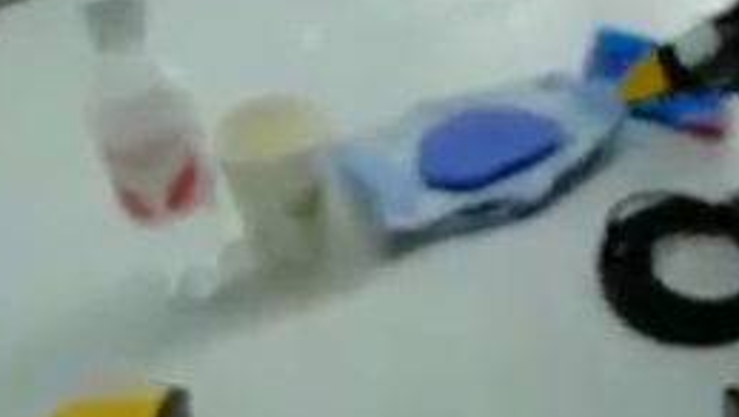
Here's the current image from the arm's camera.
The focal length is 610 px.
Out of the blue tissue pack at (380,164) and the pale paper cup at (272,141), which is closer in? Answer in a sentence. -> It looks like the pale paper cup is nearer.
How wide is the pale paper cup at (272,141) from the gripper's point of view? Tell me briefly. -> The pale paper cup at (272,141): about 5.4 cm.
Could you tell me how far apart the pale paper cup at (272,141) and the blue tissue pack at (380,164) really are? Tell me briefly. -> Around 10.4 cm.
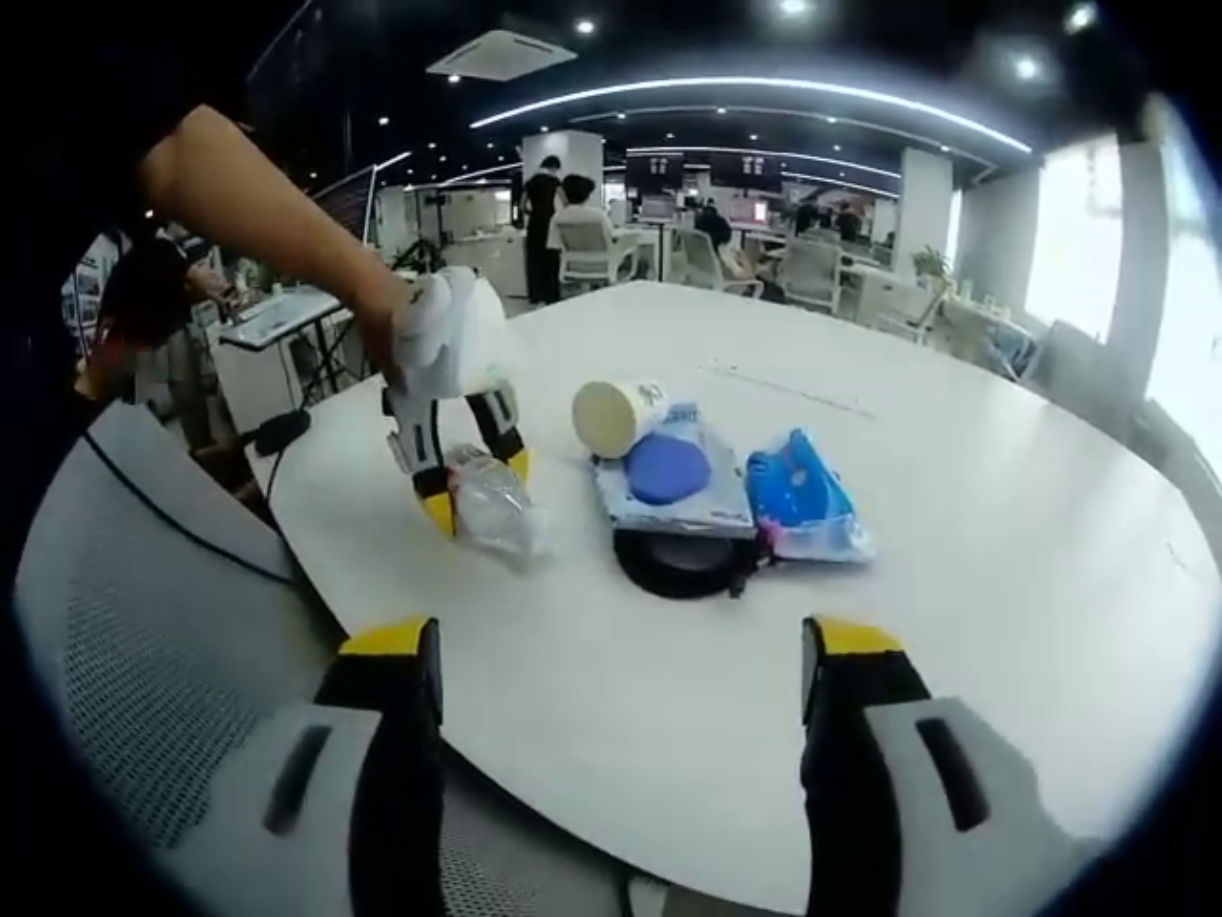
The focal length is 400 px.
How wide is the paper cup at (617,415) from the gripper's point of view? Tell me briefly. -> The paper cup at (617,415): about 8.4 cm.
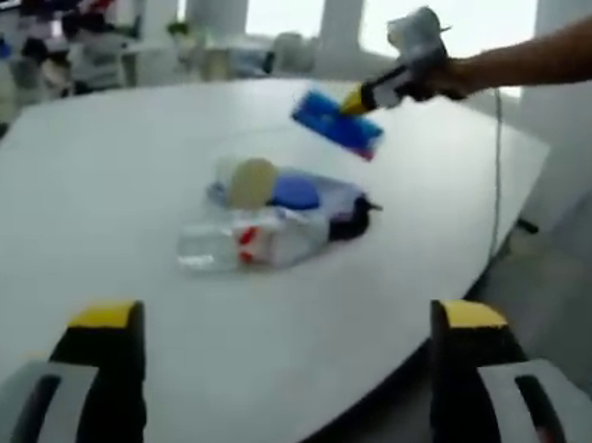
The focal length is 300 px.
How wide is the bottle at (269,236) from the gripper's point of view? Tell me briefly. -> The bottle at (269,236): about 6.0 cm.
